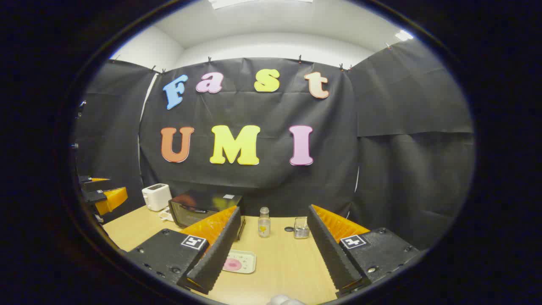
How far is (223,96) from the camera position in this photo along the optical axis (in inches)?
36.14

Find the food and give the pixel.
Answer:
(233, 264)

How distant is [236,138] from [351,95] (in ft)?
3.499

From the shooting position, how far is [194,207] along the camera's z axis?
0.502 metres

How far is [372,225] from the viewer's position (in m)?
0.601

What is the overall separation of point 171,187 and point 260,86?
46.92 inches

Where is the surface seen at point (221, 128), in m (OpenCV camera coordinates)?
(-0.364, -0.227, 0.918)

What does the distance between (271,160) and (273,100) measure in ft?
1.702

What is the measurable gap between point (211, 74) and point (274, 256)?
4.714 ft

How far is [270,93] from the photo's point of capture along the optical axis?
961 mm

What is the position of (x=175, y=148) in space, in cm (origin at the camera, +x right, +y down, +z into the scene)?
(-75.4, -6.2, 87.2)

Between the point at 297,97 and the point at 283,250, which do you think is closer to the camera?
the point at 283,250

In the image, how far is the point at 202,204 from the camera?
0.536 meters

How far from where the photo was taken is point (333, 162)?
36.69 inches

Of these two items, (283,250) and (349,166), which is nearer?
(283,250)

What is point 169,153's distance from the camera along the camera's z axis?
0.871 meters

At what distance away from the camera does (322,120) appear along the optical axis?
0.937 meters
